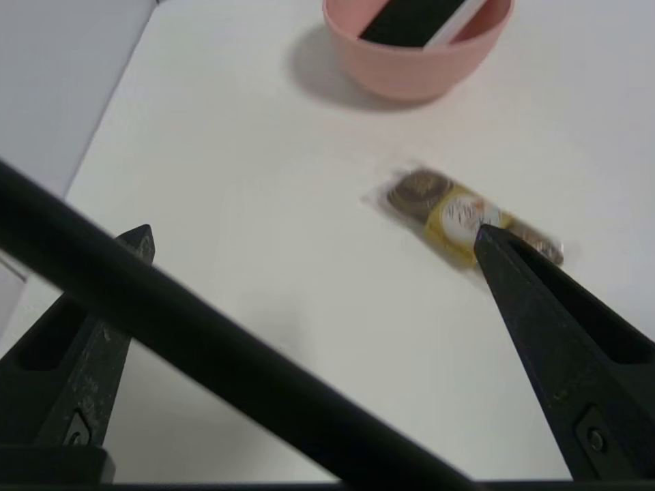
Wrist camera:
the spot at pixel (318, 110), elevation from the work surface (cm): 0.0
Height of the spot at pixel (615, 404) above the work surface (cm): 18.6
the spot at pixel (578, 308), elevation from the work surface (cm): 17.7
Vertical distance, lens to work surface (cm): 26.7
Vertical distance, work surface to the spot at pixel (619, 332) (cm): 18.1
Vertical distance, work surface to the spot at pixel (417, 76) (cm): 4.7
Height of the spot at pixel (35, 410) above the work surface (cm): 20.3
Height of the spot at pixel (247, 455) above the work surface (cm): 0.0
